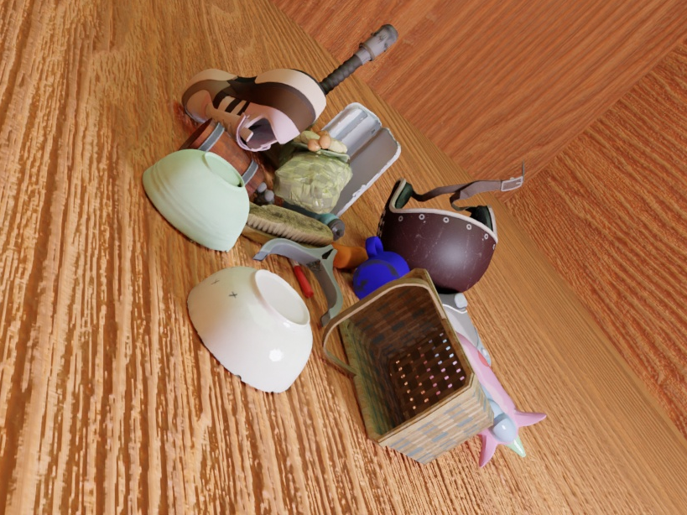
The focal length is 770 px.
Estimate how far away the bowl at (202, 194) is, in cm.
99.6
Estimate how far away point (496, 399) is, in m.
1.081
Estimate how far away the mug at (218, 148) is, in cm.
112.7
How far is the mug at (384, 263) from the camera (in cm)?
127.1
